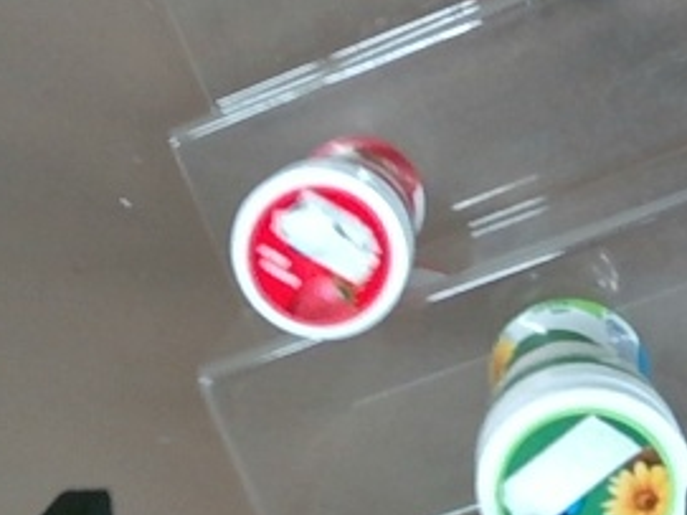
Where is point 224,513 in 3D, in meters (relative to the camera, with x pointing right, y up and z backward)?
(-0.059, -0.131, -0.529)

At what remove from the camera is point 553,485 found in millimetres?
245

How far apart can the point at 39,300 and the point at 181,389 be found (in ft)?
0.276

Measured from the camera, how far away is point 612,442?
0.786ft

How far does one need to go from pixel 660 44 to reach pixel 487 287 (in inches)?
6.87

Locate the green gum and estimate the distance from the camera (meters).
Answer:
(584, 457), 0.242 meters

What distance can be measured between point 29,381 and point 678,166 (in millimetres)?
342

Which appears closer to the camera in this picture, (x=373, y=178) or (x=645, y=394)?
(x=645, y=394)

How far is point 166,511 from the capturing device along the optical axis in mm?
534

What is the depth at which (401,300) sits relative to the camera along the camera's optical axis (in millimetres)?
328

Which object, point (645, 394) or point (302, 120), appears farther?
point (302, 120)

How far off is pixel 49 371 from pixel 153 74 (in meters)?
0.163

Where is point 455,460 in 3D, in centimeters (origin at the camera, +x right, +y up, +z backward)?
(3.9, -6.9, -34.0)

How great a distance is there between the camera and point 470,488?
0.342 metres

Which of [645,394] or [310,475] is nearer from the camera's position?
[645,394]

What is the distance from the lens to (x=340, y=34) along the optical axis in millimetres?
455

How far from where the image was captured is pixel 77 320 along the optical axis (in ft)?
1.693

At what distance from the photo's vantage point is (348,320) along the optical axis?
1.014 feet
